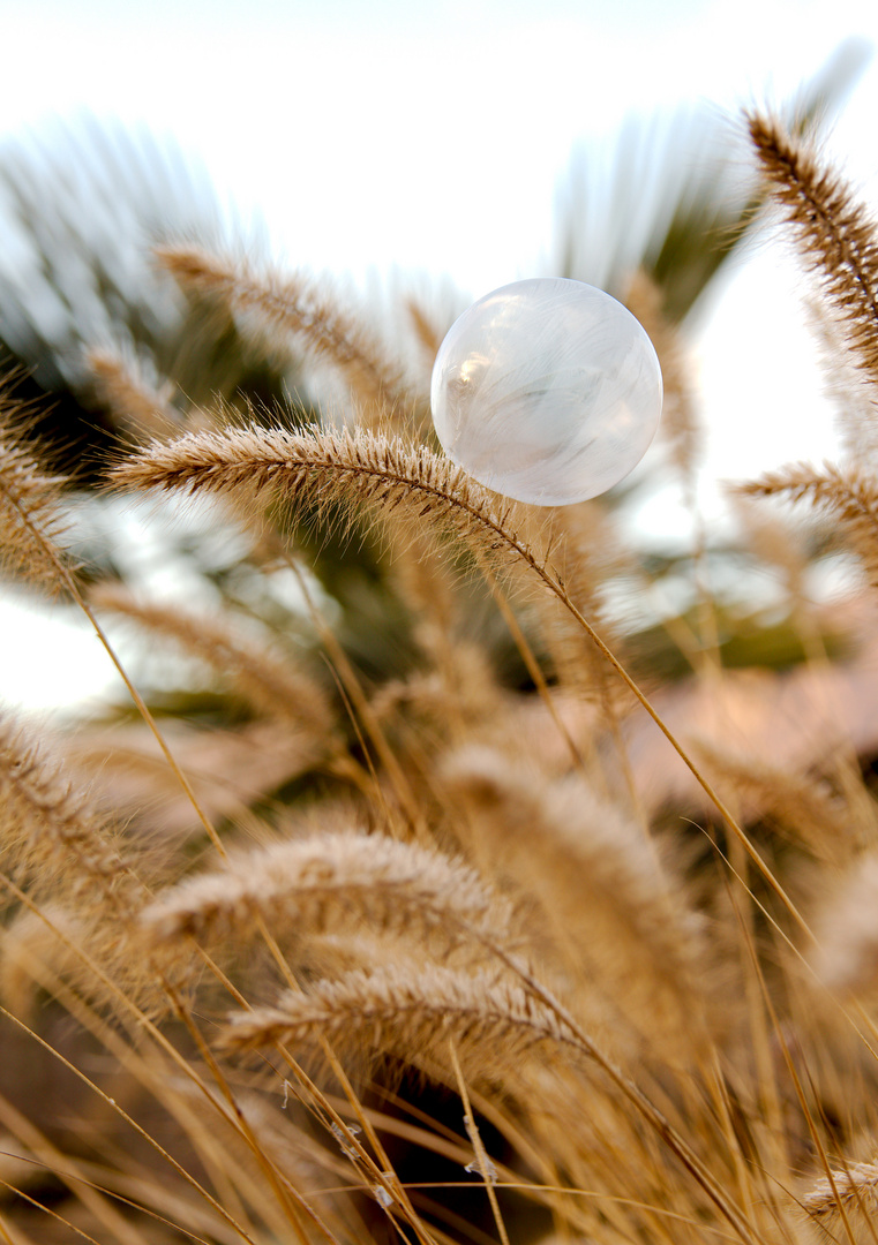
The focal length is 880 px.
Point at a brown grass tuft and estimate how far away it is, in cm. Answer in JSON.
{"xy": [331, 892], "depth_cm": 17.3}
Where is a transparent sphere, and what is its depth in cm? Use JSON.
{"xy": [547, 392], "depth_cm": 18.5}
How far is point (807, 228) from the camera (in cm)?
19.9
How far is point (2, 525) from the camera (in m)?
0.22
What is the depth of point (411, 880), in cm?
18.6
